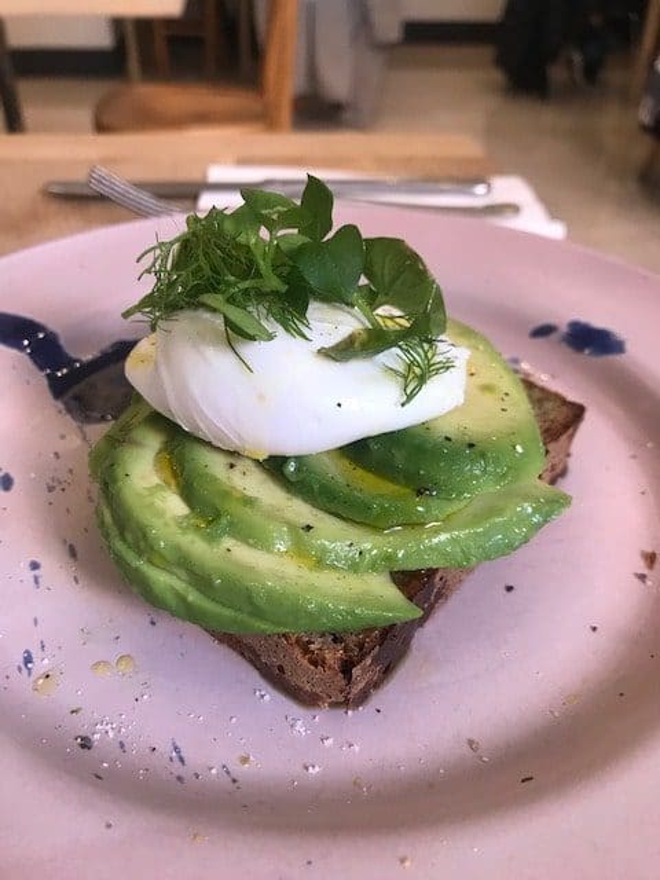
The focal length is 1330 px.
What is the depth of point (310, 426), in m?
0.361
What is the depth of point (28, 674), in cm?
36.5
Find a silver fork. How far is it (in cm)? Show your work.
Position in the image: (161, 206)
Opposite edges: (87, 182), (516, 211)
Size in the image = √((516 - 87)² + (211 - 182)²) = 430 px
Actual size ≈ 16.3 cm
Depth = focal length × actual size / size in the image = 1330 × 16.3 / 430 = 50.4 cm
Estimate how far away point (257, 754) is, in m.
0.353
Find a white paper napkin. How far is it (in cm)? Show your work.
Position in the image: (499, 193)
Opposite edges: (208, 176), (565, 226)
Size in the image = √((565 - 208)² + (226 - 176)²) = 360 px
Actual size ≈ 15.0 cm
Depth = focal length × actual size / size in the image = 1330 × 15.0 / 360 = 55.4 cm
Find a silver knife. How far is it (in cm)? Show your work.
Position in the image: (288, 186)
Opposite edges: (44, 190), (490, 186)
Size in the image = √((490 - 44)² + (190 - 186)²) = 446 px
Actual size ≈ 18.2 cm
Depth = focal length × actual size / size in the image = 1330 × 18.2 / 446 = 54.3 cm
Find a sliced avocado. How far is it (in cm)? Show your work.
Position in the image: (343, 538)
Opposite edges: (178, 491), (538, 530)
Size in the image = √((538 - 178)² + (530 - 491)²) = 362 px
Actual size ≈ 9.8 cm
Depth = focal length × actual size / size in the image = 1330 × 9.8 / 362 = 36.0 cm
